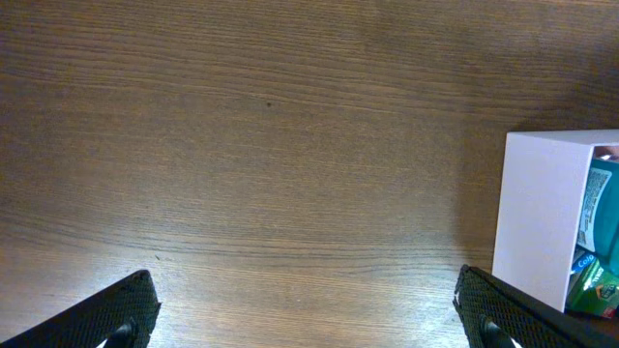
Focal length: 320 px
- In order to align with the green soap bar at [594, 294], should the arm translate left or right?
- right
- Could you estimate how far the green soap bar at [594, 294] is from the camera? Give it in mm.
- about 299 millimetres
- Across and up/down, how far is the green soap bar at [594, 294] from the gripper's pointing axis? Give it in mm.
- 273 millimetres to the right / 163 millimetres down
